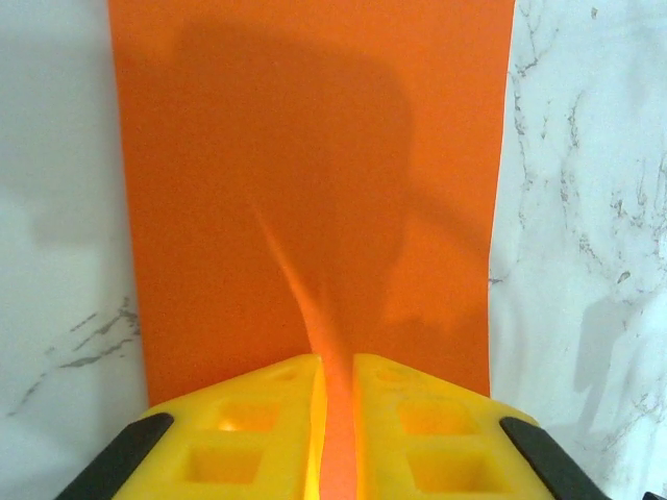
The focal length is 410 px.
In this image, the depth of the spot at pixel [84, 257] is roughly 6.0 cm.
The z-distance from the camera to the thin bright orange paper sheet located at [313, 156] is 7.9 cm.
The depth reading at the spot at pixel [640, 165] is 18.3 cm.
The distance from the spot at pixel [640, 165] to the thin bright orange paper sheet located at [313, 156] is 17.8 cm.
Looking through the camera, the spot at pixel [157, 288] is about 6.7 cm away.
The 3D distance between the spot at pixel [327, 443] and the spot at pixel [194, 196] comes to 6.7 cm.
